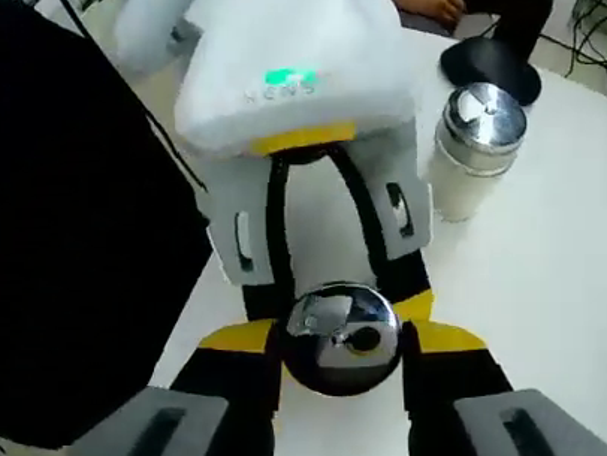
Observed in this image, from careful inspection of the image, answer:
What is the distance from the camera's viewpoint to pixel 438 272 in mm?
188

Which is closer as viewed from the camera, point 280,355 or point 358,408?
point 280,355

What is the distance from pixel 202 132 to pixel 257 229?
74mm

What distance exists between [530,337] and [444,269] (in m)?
0.078

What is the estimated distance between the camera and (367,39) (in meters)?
0.056

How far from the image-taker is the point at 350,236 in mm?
210

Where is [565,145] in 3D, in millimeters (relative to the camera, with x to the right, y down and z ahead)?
(225, -63, 195)

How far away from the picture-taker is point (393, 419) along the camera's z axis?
16.1 cm

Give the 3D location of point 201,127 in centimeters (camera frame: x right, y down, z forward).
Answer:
(-2.2, -2.1, 6.3)

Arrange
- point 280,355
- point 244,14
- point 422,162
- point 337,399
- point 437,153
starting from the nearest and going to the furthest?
point 244,14 → point 280,355 → point 437,153 → point 337,399 → point 422,162

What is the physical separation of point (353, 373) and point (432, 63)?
27.7 cm

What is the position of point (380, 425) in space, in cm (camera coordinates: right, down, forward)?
(4.2, 12.3, 16.2)

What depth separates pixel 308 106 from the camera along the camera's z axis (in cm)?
6.1

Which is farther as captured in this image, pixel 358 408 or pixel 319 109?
pixel 358 408

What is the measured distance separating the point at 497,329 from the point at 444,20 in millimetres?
583

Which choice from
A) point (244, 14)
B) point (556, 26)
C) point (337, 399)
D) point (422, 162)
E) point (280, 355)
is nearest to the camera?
point (244, 14)

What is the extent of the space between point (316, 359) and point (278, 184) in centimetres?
7.5

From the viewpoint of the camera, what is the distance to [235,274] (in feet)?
0.456

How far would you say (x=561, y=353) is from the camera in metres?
0.147

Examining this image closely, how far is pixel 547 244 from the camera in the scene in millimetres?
175

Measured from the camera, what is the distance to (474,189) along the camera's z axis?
15.1 cm

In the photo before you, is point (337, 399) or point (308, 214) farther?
point (308, 214)

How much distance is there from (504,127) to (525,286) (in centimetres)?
11.6
